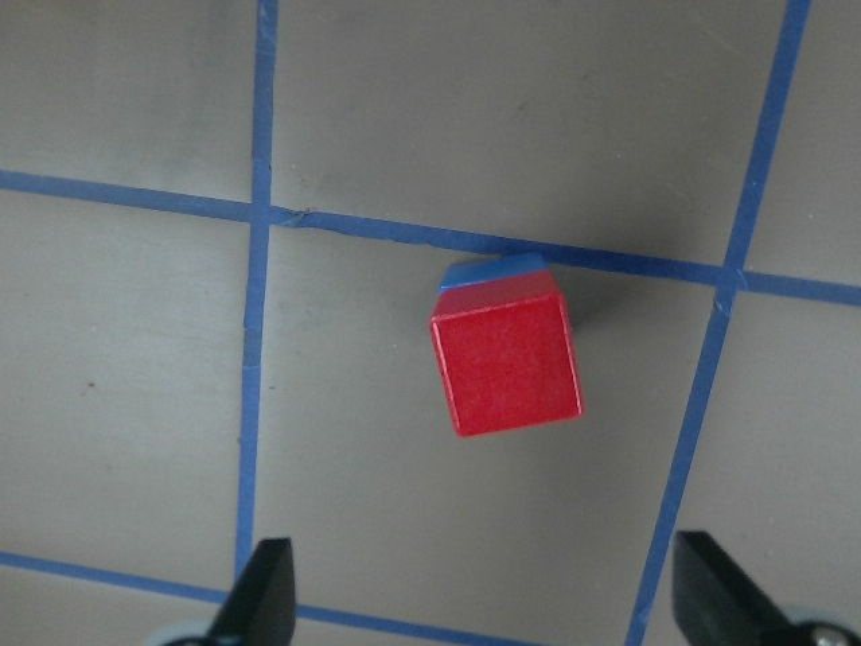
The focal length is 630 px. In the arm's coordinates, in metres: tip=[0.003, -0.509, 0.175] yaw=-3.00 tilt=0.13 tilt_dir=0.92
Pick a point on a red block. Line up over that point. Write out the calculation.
Red block: at (501, 333)
Going straight down, the gripper lands at: (483, 434)
Error right in the image ≈ 0.007 m
Error up in the image ≈ 0.039 m
Image right, in the arm's axes = (cos(yaw), sin(yaw)) = (cos(-3.00), sin(-3.00)) = (-0.990, -0.141)
Image up, in the arm's axes = (-sin(yaw), cos(yaw)) = (0.141, -0.990)
Move = error right · image right + error up · image up = 0.007 · (-0.990, -0.141) + 0.039 · (0.141, -0.990) = (-0.001, -0.040) m
New position = tip + move = (0.003, -0.509) + (-0.001, -0.040) = (0.002, -0.549) m
Length of the move = √((-0.001)² + (-0.040)²) = 0.040 m
Lined up before the move (within 0.02 m)? 0.040 ≥ 0.02, so no
